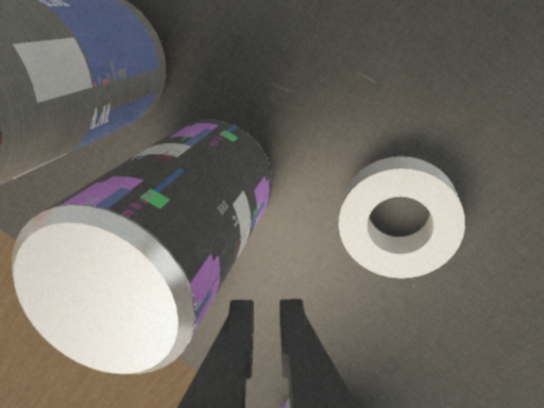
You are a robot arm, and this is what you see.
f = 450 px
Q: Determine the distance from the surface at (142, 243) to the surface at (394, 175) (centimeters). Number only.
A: 12.7
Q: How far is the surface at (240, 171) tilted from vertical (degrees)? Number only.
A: 0
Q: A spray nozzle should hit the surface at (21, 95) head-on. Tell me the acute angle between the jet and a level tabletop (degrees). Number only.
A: 0
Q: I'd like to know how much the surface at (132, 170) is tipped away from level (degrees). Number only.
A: 90
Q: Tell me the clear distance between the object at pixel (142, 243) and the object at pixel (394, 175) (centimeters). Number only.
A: 3.8
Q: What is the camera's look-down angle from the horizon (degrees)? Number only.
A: 63
